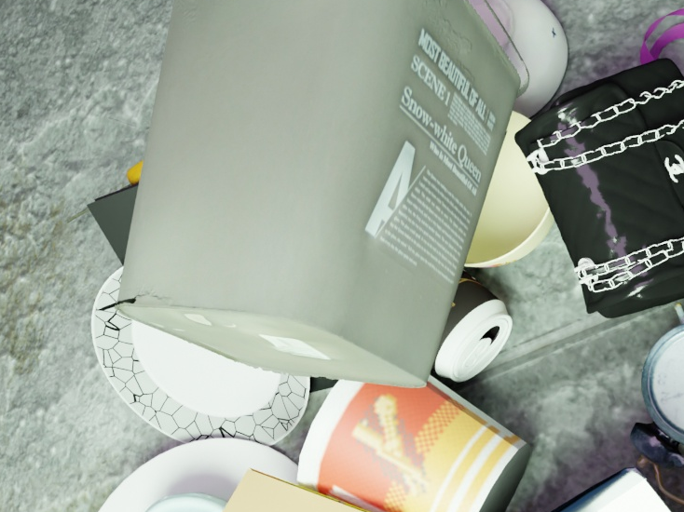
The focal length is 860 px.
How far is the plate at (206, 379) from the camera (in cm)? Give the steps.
Endpoints: (93, 304), (298, 424)
True span ≈ 19.3 cm
Span in pixels = √((298 - 93)² + (424 - 304)²) = 238 px
Distance = focal length × true span / span in pixels = 860 × 19.3 / 238 = 69.7 cm
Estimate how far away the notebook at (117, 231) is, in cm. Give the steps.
Endpoints: (110, 193), (313, 392)
True span ≈ 22.5 cm
Span in pixels = √((313 - 110)² + (392 - 193)²) = 284 px
Distance = focal length × true span / span in pixels = 860 × 22.5 / 284 = 68.1 cm
